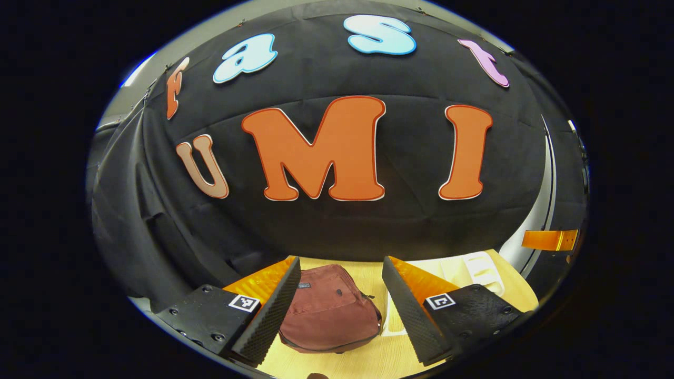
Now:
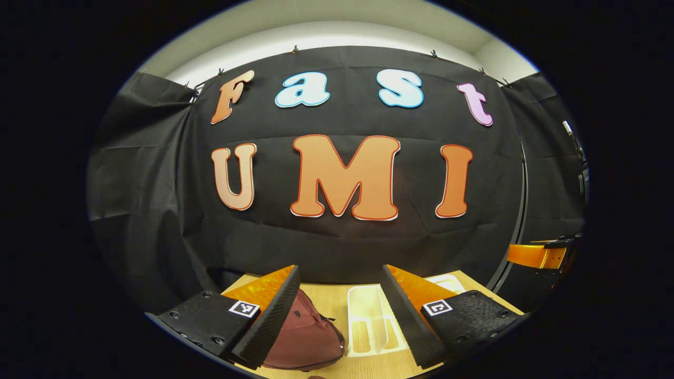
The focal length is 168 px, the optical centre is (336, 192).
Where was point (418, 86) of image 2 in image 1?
[406, 32]
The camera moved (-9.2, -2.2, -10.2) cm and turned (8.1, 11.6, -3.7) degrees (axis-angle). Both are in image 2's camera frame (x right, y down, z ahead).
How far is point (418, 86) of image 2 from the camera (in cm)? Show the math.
Same point in image 1: (406, 32)
Lens distortion: too large to triangulate
Depth: about 35.4 cm
